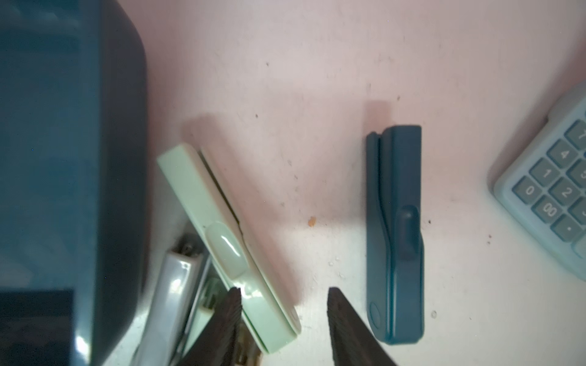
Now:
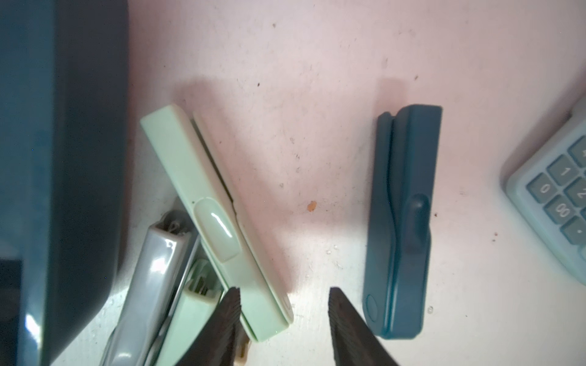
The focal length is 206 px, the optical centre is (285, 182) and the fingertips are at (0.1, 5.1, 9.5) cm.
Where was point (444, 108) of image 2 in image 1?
[423, 126]
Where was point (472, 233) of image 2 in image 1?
[467, 237]
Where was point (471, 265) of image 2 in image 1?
[469, 267]
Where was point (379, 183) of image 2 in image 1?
[372, 197]
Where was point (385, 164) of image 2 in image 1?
[376, 179]
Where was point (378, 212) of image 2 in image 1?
[373, 223]
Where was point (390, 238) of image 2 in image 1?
[385, 247]
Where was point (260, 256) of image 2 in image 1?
[266, 271]
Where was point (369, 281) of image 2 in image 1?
[371, 289]
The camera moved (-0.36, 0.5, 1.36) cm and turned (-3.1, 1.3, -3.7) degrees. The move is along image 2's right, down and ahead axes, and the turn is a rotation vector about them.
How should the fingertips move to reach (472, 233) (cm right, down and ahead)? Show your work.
In image 1: (467, 237)
Lens distortion: small
Without the rotation = (467, 237) rotated by (3.1, -1.3, 3.7) degrees = (453, 235)
Disparity in x = 453 - 472 = -19 px
Pixels from centre = 453 - 285 = 168 px
Depth = (focal length * move right - pixels from centre * move ahead) / disparity = (206 * (-0.36) - 168 * 1.36) / (-19) = (-74.16 - 228.48) / (-19) = -302.64 / (-19) = 15.9 cm
Right of the camera: about 14.6 cm
Down from the camera: about 3.7 cm
Offset = (right, down, depth) - fingertips = (14.6, 3.7, 15.9) - (0.1, 5.1, 9.5) = (14.5, -1.4, 6.4) cm
Is that point where the fingertips would close? no
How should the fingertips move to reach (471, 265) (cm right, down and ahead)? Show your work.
In image 1: (469, 267)
Lens distortion: small
Without the rotation = (469, 267) rotated by (3.1, -1.3, 3.7) degrees = (452, 264)
Disparity in x = 452 - 471 = -19 px
Pixels from centre = 452 - 285 = 167 px
Depth = (focal length * move right - pixels from centre * move ahead) / disparity = (206 * (-0.36) - 167 * 1.36) / (-19) = (-74.16 - 227.12) / (-19) = -301.28 / (-19) = 15.9 cm
Right of the camera: about 14.5 cm
Down from the camera: about 5.9 cm
Offset = (right, down, depth) - fingertips = (14.5, 5.9, 15.9) - (0.1, 5.1, 9.5) = (14.4, 0.8, 6.4) cm
Is that point where the fingertips would close? no
